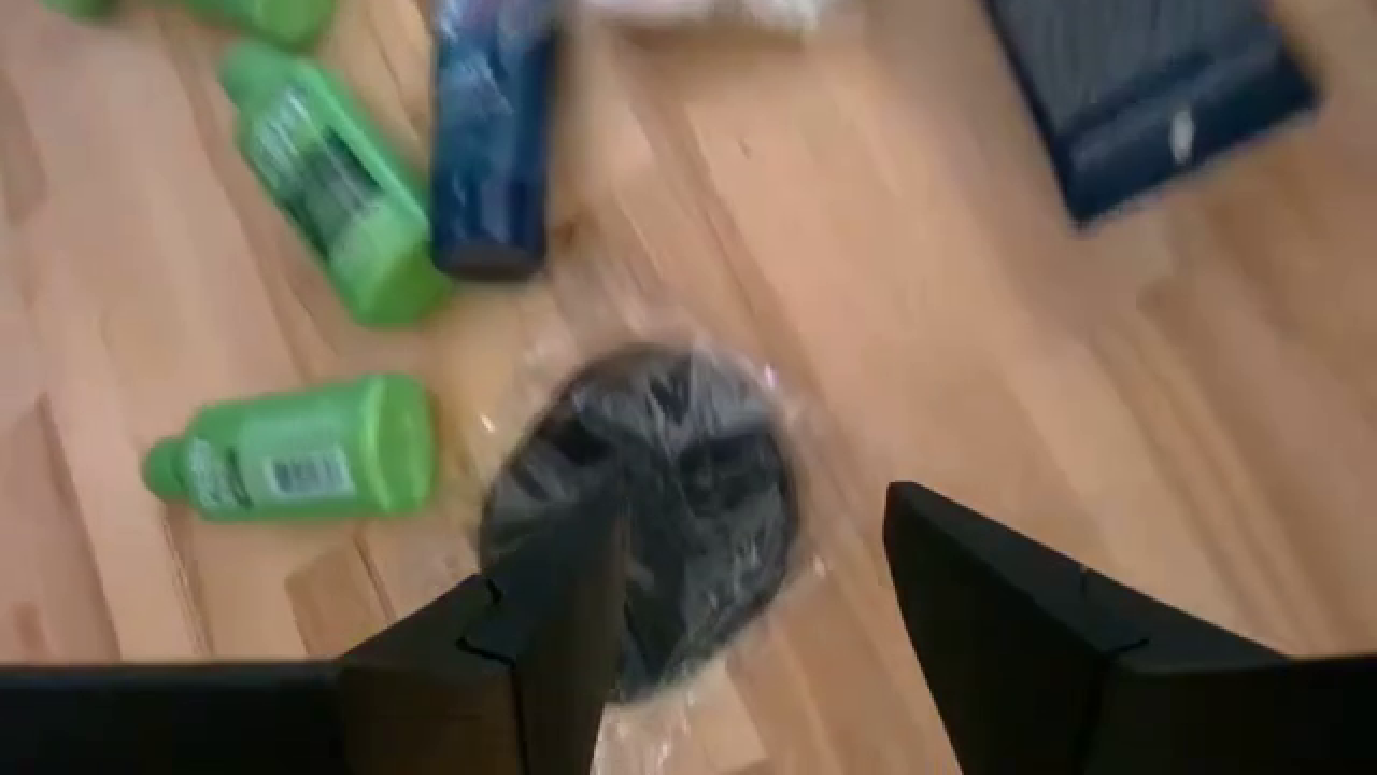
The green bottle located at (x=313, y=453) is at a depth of 18.5 cm.
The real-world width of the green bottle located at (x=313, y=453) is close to 3.4 cm.
